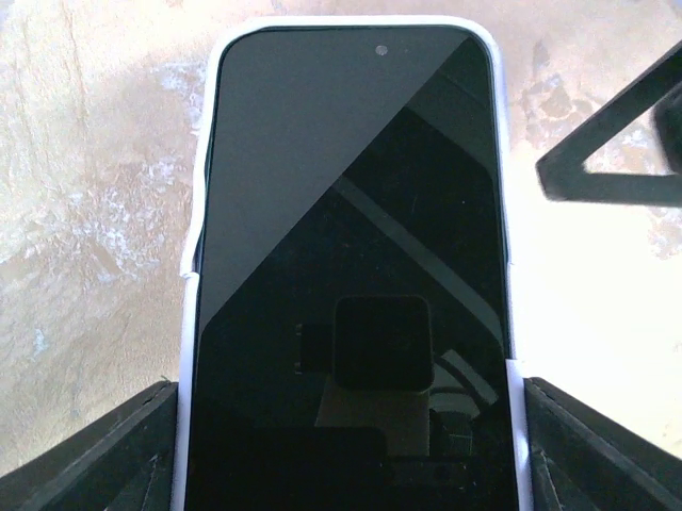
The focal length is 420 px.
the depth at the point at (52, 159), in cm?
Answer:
20.3
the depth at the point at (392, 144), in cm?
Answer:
10.2
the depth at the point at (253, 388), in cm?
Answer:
9.3
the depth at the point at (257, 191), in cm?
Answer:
10.2
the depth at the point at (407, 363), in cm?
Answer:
9.2
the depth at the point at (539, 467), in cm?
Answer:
8.2
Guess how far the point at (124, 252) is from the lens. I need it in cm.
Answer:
19.7
